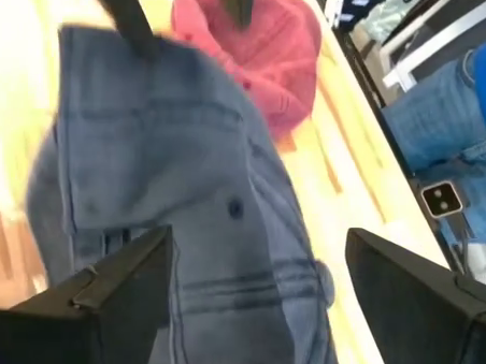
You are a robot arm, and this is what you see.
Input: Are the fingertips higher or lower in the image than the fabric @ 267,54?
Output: Lower
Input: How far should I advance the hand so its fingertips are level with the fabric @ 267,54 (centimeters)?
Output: 33.9 cm
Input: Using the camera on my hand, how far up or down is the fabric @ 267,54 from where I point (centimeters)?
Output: Up 6.0 cm
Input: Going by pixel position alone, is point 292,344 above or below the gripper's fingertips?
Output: Below
